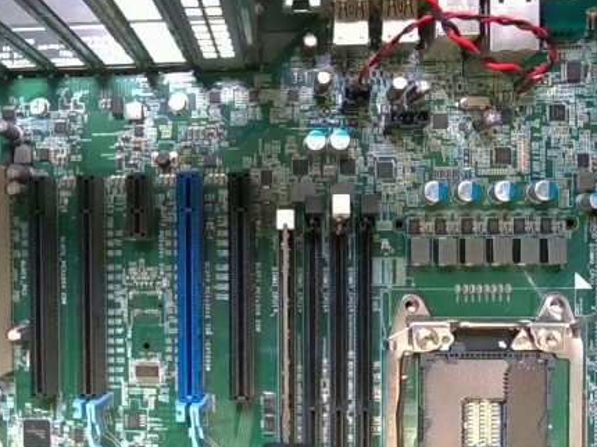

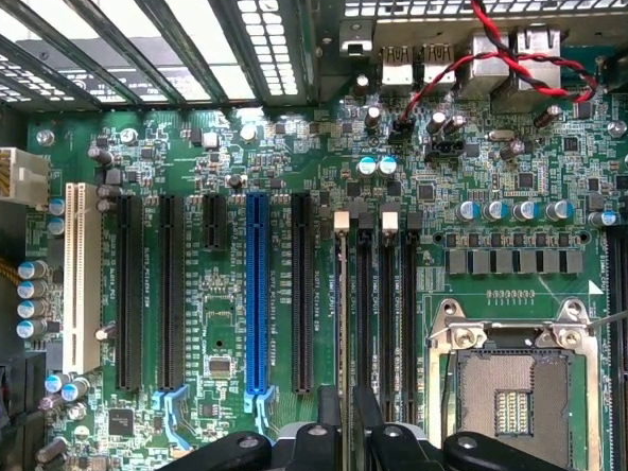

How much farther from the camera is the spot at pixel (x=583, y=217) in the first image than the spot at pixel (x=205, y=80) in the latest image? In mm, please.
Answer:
53 mm
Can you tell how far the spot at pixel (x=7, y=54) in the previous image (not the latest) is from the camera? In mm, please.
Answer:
205 mm
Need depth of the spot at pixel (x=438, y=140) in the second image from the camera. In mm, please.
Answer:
193 mm
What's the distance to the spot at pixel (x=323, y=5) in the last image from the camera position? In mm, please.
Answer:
153 mm
